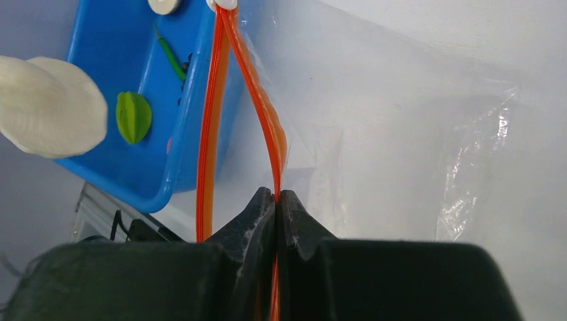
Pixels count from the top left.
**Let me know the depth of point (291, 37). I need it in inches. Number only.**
16.3

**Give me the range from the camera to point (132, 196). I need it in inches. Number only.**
14.1

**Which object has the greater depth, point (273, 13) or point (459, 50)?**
point (273, 13)

